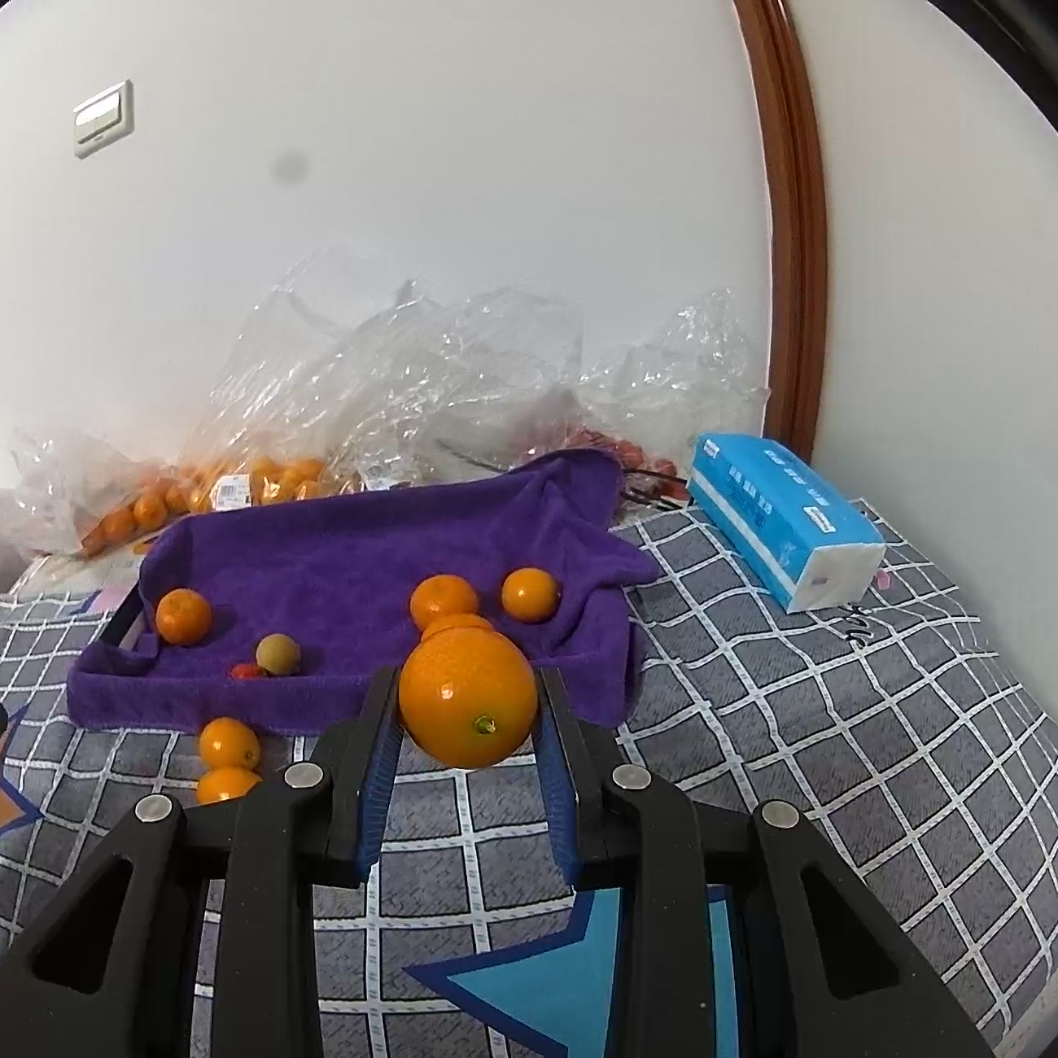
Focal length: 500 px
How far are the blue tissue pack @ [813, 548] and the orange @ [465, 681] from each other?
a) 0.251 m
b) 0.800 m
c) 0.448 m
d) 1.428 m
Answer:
a
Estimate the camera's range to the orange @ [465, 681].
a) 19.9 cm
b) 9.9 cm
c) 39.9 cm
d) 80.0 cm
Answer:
b
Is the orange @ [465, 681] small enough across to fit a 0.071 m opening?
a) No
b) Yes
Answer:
b
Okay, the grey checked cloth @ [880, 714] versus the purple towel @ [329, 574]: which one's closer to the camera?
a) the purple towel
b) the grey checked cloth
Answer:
b
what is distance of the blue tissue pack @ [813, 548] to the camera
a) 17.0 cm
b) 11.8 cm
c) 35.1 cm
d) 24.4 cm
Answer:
d
